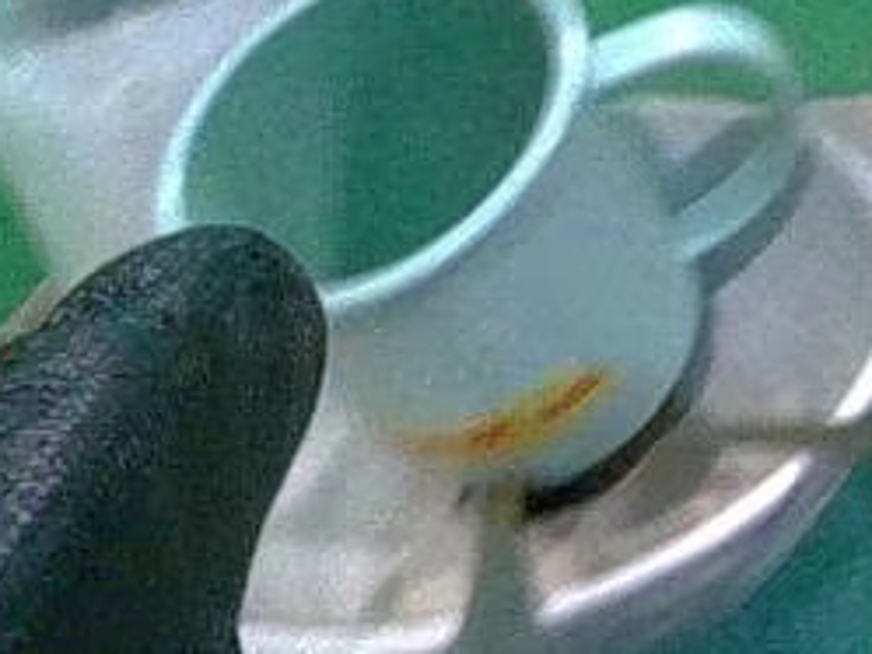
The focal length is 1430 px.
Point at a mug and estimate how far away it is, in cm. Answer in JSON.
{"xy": [492, 309], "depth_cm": 23.0}
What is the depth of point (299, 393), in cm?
9.9
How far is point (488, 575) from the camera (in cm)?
20.9
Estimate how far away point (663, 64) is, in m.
0.237
